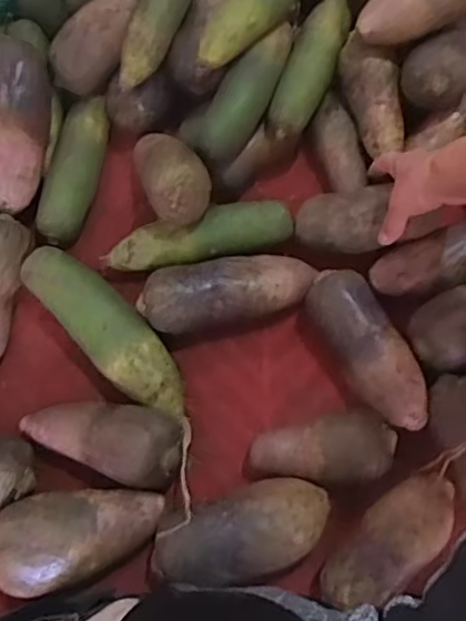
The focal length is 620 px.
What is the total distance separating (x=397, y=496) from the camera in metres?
0.567

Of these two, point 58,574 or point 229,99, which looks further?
point 229,99

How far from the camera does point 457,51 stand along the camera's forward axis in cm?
62.8

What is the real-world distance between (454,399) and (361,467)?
0.369 feet

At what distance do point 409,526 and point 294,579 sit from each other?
117 millimetres

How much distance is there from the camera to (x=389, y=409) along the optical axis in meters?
0.600

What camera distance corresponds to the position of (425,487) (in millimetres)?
568

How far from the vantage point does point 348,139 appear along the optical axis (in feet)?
2.239

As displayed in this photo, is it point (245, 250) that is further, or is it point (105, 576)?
point (245, 250)

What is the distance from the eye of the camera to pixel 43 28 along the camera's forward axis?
0.740 metres

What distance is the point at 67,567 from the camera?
55.4 centimetres

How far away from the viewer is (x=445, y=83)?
2.023ft

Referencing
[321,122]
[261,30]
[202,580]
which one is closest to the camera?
[202,580]

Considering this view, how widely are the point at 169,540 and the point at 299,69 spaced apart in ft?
1.619

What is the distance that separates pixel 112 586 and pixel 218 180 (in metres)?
0.423

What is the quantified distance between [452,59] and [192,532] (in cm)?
52.7

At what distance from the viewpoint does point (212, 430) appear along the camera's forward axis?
24.90 inches

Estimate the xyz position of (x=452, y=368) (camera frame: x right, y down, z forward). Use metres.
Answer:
(0.213, 0.056, 0.605)

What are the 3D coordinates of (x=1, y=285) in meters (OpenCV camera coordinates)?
(-0.243, -0.026, 0.643)

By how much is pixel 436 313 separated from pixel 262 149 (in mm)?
258

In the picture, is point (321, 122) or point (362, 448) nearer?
point (362, 448)

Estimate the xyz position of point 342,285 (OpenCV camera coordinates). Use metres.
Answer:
(0.108, -0.025, 0.611)

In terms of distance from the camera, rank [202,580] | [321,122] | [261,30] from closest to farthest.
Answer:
[202,580] → [261,30] → [321,122]
